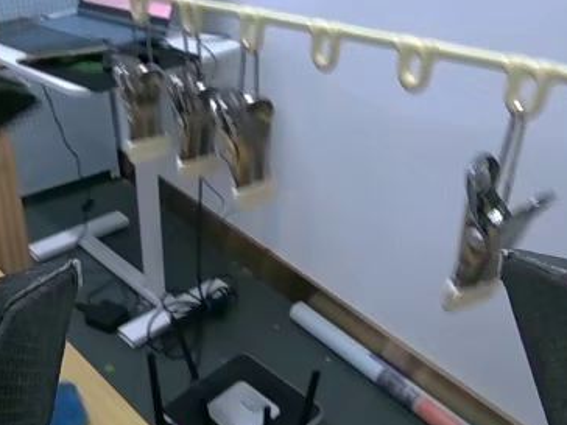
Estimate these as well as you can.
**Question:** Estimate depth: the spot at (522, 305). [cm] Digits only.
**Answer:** 10.3

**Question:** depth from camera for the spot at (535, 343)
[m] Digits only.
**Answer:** 0.100

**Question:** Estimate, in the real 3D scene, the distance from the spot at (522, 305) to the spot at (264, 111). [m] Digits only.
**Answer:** 0.240

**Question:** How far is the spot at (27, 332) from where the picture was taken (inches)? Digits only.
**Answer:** 3.1

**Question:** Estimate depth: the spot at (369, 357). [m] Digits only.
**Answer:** 1.537

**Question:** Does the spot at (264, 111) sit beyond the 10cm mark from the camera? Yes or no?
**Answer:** Yes

